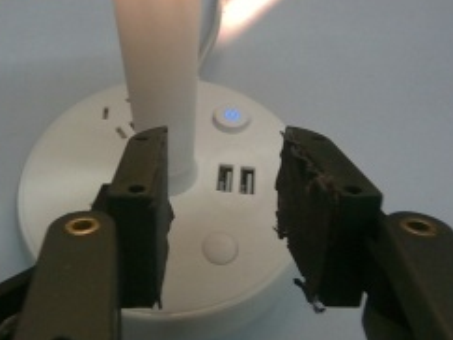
Q1. Scrolling through this picture from its upper end, which of the round button at [219, 245] or the glowing power button at [230, 116] do you come across first?
(A) the glowing power button
(B) the round button
A1. (A)

Q2. Suppose a haze effect is added that grows stronger toward the bottom of the picture; which of the round button at [219, 245] or the glowing power button at [230, 116] looks hazier?
(A) the round button
(B) the glowing power button
A2. (A)

